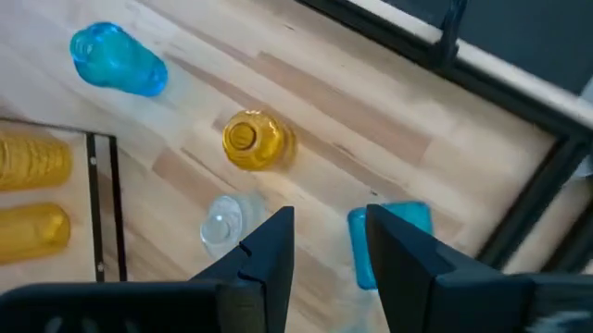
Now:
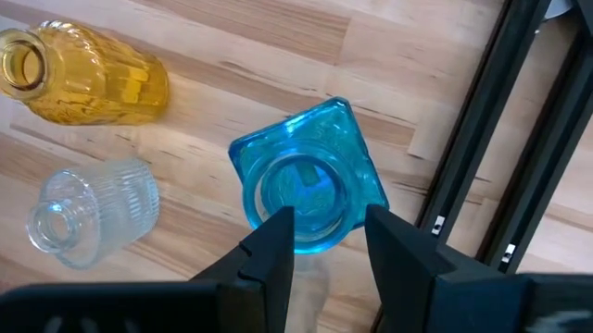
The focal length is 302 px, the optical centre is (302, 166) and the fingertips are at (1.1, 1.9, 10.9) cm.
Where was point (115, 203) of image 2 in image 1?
[248, 222]
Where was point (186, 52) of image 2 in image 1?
[314, 132]
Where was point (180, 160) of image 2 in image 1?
[287, 202]
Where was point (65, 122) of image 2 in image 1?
[242, 167]
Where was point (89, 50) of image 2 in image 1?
[275, 131]
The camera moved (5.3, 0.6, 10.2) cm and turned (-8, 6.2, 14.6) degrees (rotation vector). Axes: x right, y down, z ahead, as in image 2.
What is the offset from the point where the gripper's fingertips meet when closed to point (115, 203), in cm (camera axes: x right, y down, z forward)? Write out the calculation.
Same point in image 1: (248, 222)
Lens distortion: small
Without the rotation = (248, 222) rotated by (8, -6.2, -14.6) degrees = (226, 196)
Disparity in x = 226 - 115 = 111 px
Pixels from centre = 226 - 302 = -76 px
Depth = (focal length * move right - pixels from centre * move ahead) / disparity = (302 * 5.3 - (-76) * 10.2) / 111 = (1600.6 - (-775.2)) / 111 = 2375.8 / 111 = 21.4 cm
Right of the camera ≈ -13.4 cm
Down from the camera ≈ 2.6 cm
From the fingertips = (right, down, depth) - fingertips = (-13.4, 2.6, 21.4) - (1.1, 1.9, 10.9) = (-14.5, 0.7, 10.5) cm
Between the fingers? no
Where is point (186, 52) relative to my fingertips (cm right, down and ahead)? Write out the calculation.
Same point in image 1: (314, 132)
Lens distortion: small
Without the rotation = (314, 132) rotated by (8, -6.2, -14.6) degrees = (267, 91)
Disparity in x = 267 - 186 = 81 px
Pixels from centre = 267 - 302 = -35 px
Depth = (focal length * move right - pixels from centre * move ahead) / disparity = (302 * 5.3 - (-35) * 10.2) / 81 = (1600.6 - (-357)) / 81 = 1957.6 / 81 = 24.2 cm
Right of the camera ≈ -9.4 cm
Down from the camera ≈ -9.3 cm
From the fingertips = (right, down, depth) - fingertips = (-9.4, -9.3, 24.2) - (1.1, 1.9, 10.9) = (-10.5, -11.2, 13.3) cm
Between the fingers? no
